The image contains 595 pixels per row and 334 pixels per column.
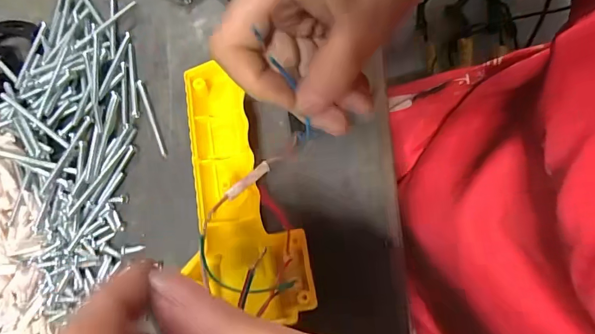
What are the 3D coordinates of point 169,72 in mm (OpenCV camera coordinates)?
(-91, -67, 278)

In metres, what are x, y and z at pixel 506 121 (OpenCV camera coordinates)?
(0.183, -0.040, 0.348)

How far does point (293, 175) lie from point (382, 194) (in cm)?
5.6

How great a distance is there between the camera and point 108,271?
0.754 feet

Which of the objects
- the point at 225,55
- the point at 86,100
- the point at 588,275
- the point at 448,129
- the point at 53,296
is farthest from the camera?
the point at 448,129

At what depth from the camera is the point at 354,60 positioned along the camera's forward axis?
17.9 cm

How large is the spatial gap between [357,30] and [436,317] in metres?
0.29

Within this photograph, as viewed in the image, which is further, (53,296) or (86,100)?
(86,100)

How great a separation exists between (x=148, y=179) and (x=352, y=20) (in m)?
0.16

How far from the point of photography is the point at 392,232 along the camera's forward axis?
0.778 ft

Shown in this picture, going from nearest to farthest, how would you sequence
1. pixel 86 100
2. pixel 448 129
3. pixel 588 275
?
pixel 588 275
pixel 86 100
pixel 448 129

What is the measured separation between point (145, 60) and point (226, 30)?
5.29 inches

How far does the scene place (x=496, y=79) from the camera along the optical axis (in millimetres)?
399

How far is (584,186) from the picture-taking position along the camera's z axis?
0.676 feet

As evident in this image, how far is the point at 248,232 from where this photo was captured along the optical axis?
224 millimetres

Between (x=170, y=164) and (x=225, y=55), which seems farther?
(x=170, y=164)

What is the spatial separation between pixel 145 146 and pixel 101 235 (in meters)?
0.06

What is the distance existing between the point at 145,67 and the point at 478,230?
11.40 inches

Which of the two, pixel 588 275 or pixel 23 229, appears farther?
pixel 23 229

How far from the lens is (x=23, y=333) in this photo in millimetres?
221

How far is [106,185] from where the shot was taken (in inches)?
9.68

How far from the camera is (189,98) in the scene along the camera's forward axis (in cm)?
24.4

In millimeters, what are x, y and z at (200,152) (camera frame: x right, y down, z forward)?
(-59, -9, 238)
